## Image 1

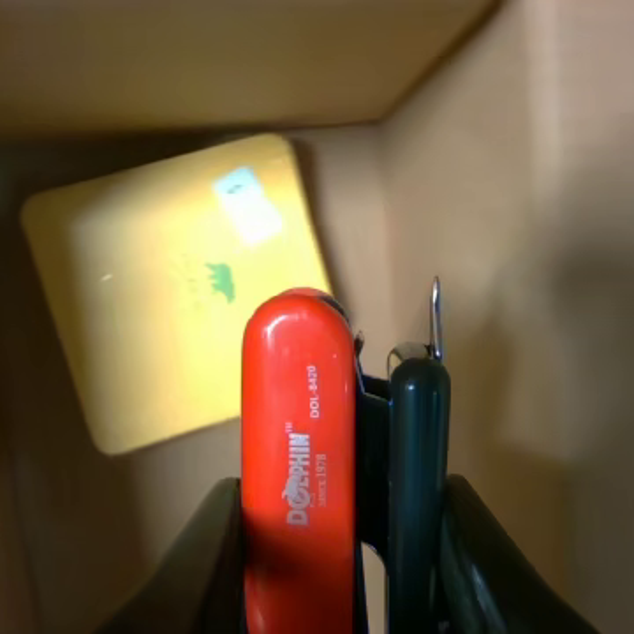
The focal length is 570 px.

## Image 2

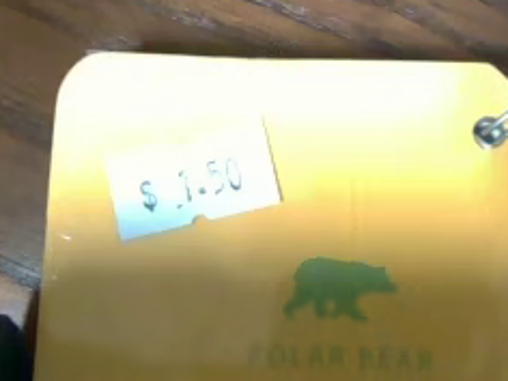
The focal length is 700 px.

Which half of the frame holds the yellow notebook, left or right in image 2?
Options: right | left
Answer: right
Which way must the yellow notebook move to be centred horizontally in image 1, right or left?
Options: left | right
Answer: right
